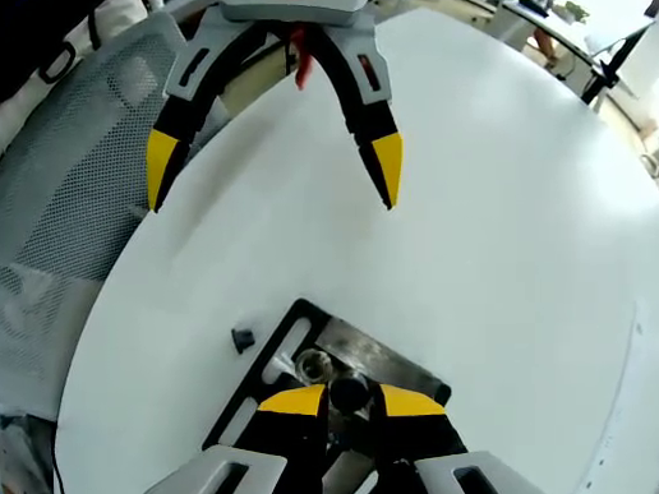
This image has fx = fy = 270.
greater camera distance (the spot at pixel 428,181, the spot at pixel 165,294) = spot at pixel 428,181
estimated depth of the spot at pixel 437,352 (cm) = 18.7
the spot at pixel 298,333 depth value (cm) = 19.0
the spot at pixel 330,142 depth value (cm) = 25.3
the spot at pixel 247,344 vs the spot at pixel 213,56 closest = spot at pixel 213,56
